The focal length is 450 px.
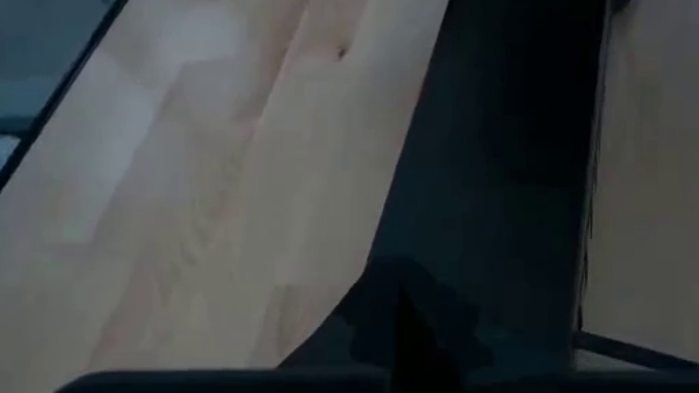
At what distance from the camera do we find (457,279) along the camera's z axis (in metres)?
0.10

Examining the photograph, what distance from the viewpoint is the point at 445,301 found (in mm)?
81

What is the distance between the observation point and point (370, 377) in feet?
0.12

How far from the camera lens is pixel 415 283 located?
8.9 centimetres

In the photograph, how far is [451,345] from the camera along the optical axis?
0.07 meters

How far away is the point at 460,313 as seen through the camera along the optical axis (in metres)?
0.07

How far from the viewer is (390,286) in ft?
0.29

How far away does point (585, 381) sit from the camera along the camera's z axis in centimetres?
3.5

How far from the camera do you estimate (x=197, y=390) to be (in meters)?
0.04
